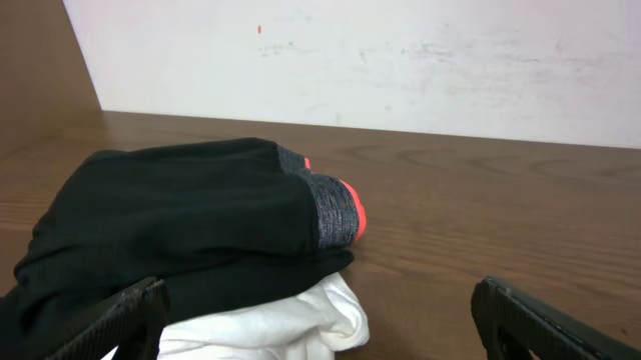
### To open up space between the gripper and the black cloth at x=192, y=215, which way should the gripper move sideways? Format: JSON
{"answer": "right"}

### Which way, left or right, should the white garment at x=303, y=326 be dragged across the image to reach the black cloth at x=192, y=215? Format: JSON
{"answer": "left"}

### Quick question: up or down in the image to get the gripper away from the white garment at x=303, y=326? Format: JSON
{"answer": "up"}

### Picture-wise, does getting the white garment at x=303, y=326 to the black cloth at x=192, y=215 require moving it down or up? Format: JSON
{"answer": "up"}

